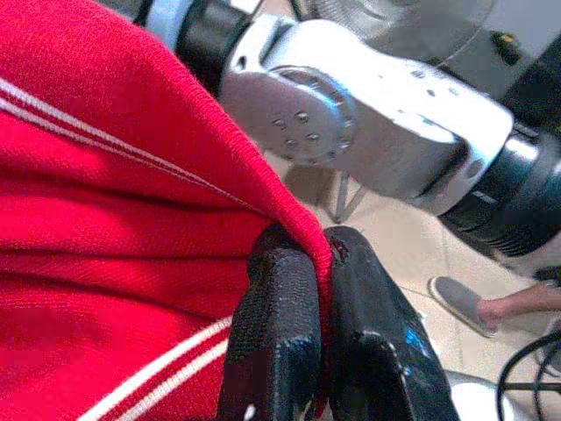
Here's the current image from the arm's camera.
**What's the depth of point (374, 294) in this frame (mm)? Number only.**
65

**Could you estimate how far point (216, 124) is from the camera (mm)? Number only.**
77

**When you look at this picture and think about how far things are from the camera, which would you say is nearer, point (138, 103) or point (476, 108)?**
point (138, 103)

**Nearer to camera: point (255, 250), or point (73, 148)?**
point (255, 250)

